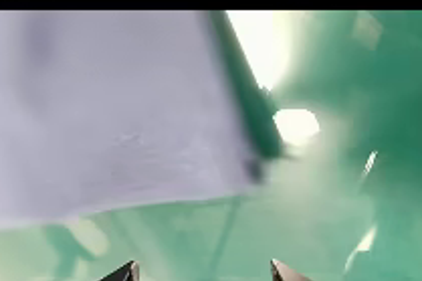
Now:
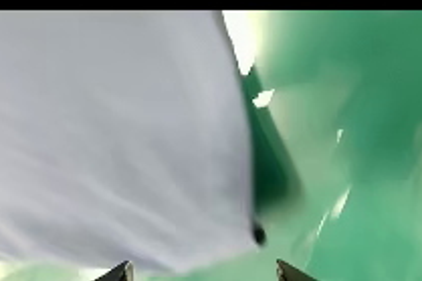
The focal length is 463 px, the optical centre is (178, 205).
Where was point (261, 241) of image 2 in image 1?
moved
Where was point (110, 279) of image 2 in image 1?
on the gripper
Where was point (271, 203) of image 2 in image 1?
moved
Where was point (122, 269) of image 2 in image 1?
on the gripper
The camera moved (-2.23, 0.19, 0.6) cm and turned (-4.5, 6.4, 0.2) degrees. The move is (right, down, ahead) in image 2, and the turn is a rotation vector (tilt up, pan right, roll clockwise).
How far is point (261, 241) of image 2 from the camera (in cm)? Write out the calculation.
In image 1: it moved, so can't triangulate
Estimated depth ≈ 22.5 cm
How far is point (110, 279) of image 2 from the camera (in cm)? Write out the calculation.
In image 1: it moves with the camera, so can't triangulate
Estimated depth ≈ 14.8 cm
